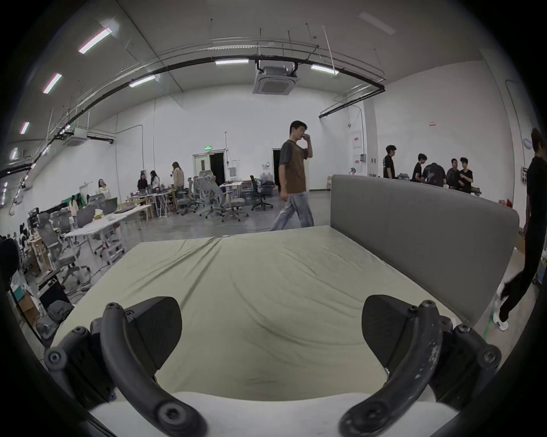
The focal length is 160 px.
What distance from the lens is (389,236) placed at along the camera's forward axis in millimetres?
821

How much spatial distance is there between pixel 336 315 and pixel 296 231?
972 mm

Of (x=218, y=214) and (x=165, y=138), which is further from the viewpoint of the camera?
(x=165, y=138)

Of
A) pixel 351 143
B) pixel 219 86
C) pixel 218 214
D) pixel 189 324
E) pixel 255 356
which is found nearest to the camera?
pixel 255 356

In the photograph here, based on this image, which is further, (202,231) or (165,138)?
(165,138)

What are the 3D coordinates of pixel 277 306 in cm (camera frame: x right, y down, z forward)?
(1.5, 37.6, 63.2)

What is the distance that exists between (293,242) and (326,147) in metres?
7.101

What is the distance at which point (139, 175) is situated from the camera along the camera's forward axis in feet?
18.725

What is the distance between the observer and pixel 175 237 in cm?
281.3

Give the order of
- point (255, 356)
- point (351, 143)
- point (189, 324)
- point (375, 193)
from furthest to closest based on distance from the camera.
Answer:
point (351, 143), point (375, 193), point (189, 324), point (255, 356)

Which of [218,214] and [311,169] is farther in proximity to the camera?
[311,169]

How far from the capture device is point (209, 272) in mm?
875

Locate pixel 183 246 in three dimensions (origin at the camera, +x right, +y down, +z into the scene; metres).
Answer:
(-0.769, 0.232, 1.226)

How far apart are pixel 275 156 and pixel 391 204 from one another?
6.535 m

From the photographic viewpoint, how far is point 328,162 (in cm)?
714.1

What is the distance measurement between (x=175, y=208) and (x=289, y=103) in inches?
254.84

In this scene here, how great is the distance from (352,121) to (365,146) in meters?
1.613

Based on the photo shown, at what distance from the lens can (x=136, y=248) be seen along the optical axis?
3.792ft

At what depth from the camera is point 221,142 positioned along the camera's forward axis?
6.164m

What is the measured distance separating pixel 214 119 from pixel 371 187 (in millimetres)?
7069

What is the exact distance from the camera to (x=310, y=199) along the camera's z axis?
5807mm

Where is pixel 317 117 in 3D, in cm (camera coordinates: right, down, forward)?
(204.5, -476.6, 645.1)

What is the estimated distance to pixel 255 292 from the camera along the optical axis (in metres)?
0.719
